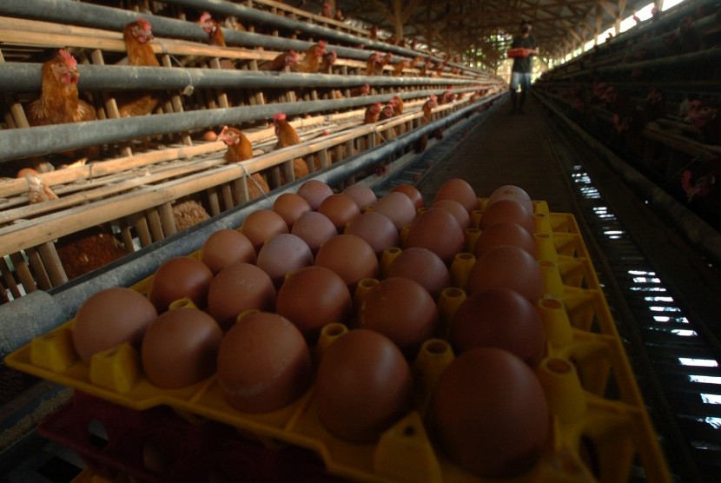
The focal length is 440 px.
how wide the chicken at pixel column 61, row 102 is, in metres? 0.2
